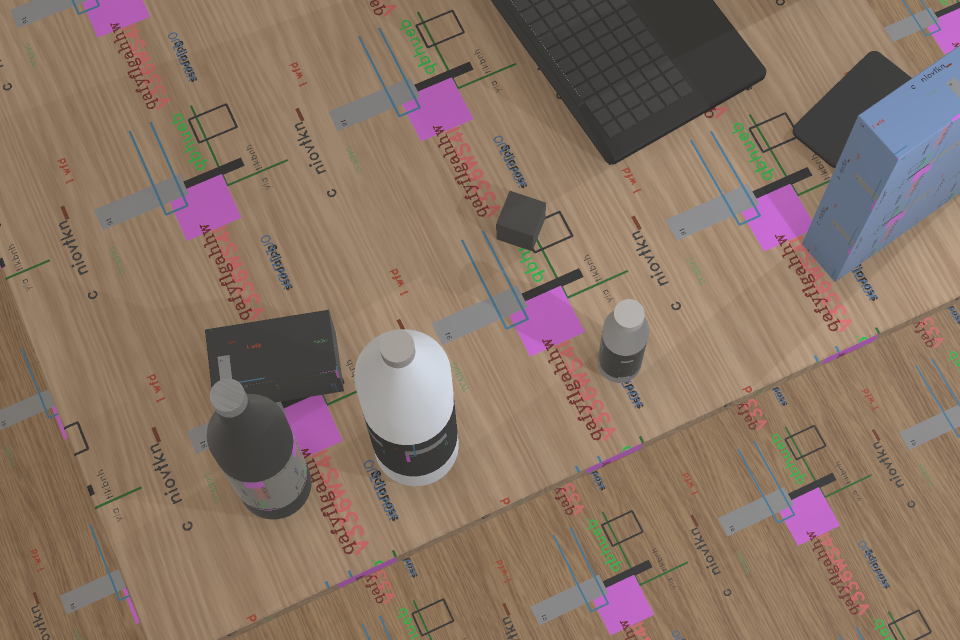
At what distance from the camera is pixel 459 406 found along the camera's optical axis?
1681 mm

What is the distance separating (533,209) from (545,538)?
733mm

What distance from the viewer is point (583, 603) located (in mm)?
2269

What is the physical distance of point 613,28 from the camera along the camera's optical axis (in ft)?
5.976

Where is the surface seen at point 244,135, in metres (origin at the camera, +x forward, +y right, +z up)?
(1.796, -0.264, 0.207)

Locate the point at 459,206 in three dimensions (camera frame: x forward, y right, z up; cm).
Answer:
(176.1, -2.3, 12.5)

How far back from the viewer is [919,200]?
1650mm

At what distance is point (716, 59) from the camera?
1.806 m

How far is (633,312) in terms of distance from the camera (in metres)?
1.558

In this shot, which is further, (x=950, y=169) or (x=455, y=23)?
(x=455, y=23)

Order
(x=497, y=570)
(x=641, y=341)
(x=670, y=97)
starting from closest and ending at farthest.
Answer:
1. (x=641, y=341)
2. (x=670, y=97)
3. (x=497, y=570)

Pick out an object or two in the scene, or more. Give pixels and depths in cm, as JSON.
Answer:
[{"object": "cube", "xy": [520, 220], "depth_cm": 170.9}, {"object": "bottle", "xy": [623, 342], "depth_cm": 158.2}]

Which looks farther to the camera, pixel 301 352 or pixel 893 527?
pixel 893 527

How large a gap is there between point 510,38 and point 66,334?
59.8 centimetres

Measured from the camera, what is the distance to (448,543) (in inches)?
90.66

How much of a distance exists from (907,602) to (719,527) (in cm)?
28.2

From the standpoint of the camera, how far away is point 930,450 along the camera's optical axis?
2339 mm

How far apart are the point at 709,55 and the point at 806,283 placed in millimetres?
289
